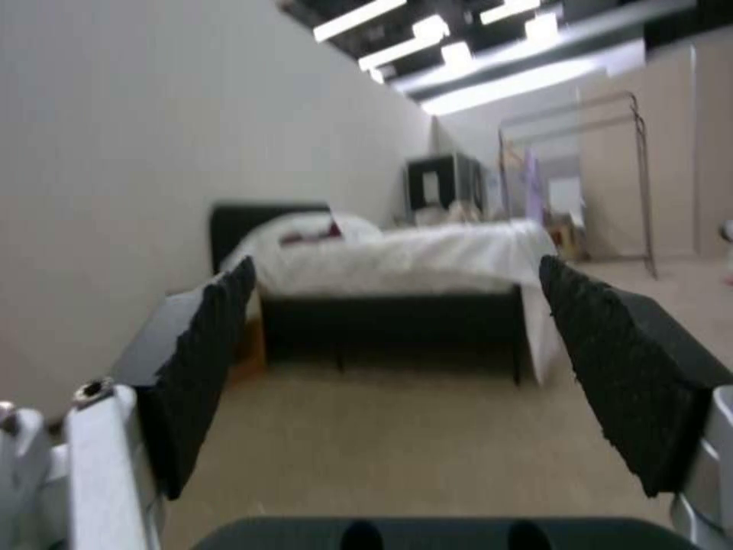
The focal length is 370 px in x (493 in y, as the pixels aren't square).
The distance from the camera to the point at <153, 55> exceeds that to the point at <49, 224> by 1.6 feet.
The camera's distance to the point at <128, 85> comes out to 7.1 feet.
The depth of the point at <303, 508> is 3.6 feet.
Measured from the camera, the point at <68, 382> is 6.0 feet away.
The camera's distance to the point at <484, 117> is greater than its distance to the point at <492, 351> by 13.5 feet.
